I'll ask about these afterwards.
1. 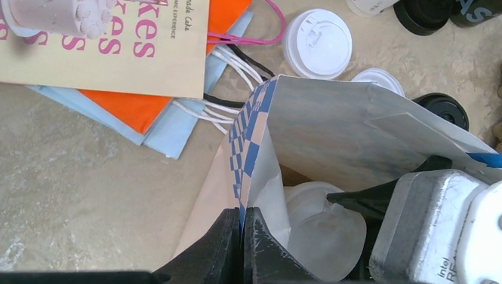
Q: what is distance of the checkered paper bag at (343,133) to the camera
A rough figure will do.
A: 0.18 m.
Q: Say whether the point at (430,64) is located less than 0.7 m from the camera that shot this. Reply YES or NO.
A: YES.
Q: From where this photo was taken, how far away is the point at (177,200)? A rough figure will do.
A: 0.36 m.
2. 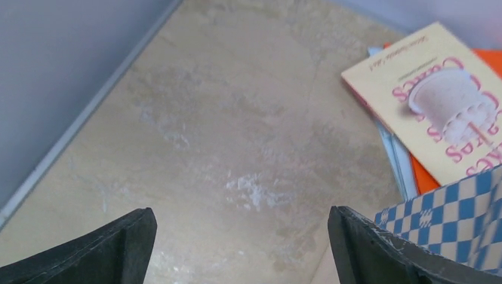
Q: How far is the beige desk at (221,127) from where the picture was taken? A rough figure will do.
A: 0.41 m.
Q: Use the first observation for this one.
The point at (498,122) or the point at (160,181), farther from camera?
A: The point at (498,122).
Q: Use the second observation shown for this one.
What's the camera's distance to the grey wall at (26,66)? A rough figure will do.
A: 0.34 m.
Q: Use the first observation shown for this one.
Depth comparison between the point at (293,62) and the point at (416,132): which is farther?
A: The point at (293,62).
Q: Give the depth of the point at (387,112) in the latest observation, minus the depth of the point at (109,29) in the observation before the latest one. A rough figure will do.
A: 0.07 m.
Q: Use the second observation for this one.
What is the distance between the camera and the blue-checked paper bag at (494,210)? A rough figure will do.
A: 0.13 m.
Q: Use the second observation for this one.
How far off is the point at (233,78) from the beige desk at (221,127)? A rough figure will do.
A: 0.08 m.
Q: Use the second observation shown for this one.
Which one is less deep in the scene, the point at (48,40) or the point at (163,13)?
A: The point at (48,40).
